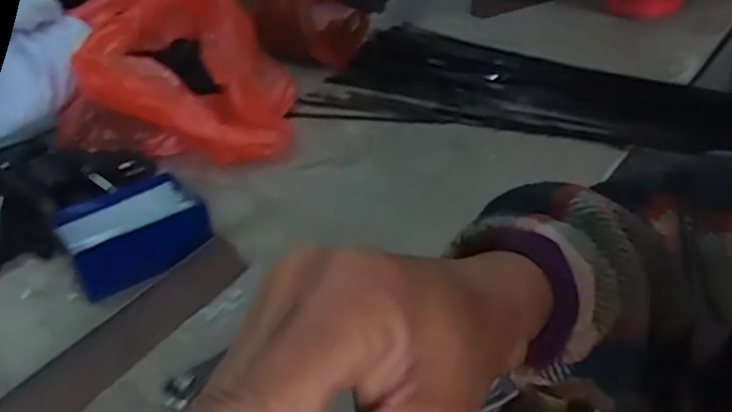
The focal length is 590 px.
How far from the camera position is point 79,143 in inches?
27.49

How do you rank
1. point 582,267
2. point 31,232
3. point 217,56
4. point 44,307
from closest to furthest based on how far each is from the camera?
point 582,267 → point 44,307 → point 31,232 → point 217,56

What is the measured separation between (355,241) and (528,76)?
0.39 meters

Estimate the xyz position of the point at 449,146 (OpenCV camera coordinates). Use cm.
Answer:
(9.7, -6.9, 68.6)

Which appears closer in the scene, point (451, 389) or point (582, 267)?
point (451, 389)

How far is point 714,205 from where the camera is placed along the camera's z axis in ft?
0.90

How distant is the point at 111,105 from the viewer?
25.81 inches

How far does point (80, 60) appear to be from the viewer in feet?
2.13

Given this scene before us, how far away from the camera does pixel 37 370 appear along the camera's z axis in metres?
0.40

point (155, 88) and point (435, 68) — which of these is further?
point (435, 68)

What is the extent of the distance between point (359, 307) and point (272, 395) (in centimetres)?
2.7

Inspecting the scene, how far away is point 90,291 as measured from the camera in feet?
1.50

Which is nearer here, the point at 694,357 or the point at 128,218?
the point at 694,357

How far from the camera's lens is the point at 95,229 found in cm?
48.4

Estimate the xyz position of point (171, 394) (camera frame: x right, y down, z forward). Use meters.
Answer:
(-0.117, 0.113, 0.355)

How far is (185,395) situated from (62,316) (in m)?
0.16

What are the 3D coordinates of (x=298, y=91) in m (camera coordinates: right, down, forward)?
(-0.095, -0.161, 0.834)

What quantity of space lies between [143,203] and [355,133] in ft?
0.97

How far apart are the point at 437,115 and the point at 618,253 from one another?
0.49 m

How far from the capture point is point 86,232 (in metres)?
0.48

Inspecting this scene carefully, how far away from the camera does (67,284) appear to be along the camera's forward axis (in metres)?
0.48

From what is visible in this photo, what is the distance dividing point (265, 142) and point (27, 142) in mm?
323

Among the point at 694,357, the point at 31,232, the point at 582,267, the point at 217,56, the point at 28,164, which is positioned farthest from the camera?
the point at 217,56
